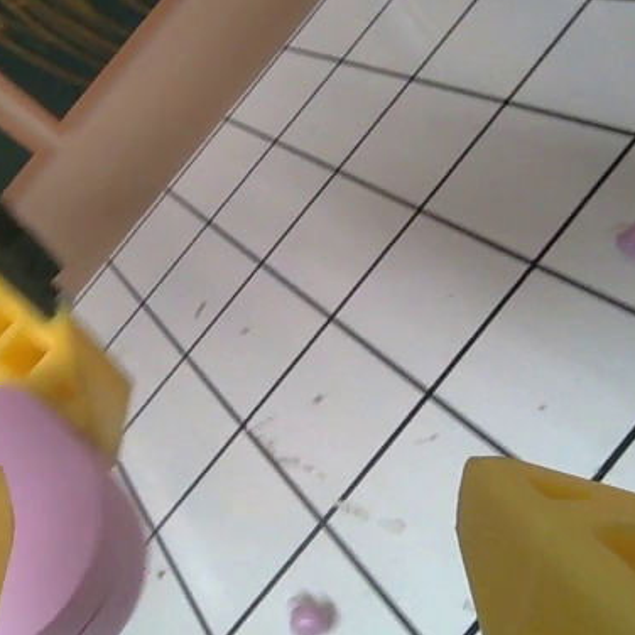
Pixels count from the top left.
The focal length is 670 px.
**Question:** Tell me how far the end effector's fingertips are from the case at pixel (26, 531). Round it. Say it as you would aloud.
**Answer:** Two inches.

